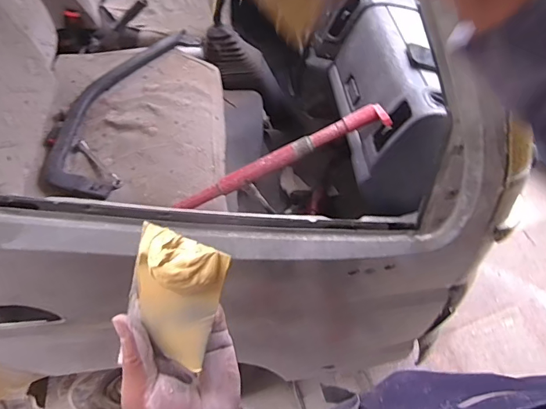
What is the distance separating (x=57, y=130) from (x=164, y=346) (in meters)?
1.011

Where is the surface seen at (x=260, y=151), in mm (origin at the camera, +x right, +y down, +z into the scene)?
(-40, -178, 1449)

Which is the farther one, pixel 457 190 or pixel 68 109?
pixel 68 109

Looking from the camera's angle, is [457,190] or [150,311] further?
[457,190]

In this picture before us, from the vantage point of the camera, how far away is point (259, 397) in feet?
5.993

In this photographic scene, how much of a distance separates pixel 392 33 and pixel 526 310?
1.677 m

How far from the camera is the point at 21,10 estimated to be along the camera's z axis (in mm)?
1149

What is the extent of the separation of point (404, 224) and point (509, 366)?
1458mm

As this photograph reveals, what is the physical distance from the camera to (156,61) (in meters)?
1.343

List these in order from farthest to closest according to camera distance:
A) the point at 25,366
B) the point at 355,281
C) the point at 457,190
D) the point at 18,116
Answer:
the point at 355,281, the point at 25,366, the point at 18,116, the point at 457,190

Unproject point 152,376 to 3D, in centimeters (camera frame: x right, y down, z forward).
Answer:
(-9.8, 14.1, 36.8)

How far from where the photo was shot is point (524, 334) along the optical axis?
2.010 meters

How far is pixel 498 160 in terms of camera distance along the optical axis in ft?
2.409

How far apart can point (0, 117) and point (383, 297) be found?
1396 mm

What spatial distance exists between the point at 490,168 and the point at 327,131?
32.4 centimetres

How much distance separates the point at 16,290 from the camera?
848 mm

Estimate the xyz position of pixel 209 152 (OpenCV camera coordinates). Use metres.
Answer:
(-0.162, -0.136, 1.135)

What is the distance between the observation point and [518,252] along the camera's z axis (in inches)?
81.40

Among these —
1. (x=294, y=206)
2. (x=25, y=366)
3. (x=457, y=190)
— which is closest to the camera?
(x=457, y=190)

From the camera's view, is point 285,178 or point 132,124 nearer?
point 132,124

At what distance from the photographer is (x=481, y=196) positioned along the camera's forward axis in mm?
807

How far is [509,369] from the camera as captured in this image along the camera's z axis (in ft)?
6.355

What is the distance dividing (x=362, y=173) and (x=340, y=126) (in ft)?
0.362
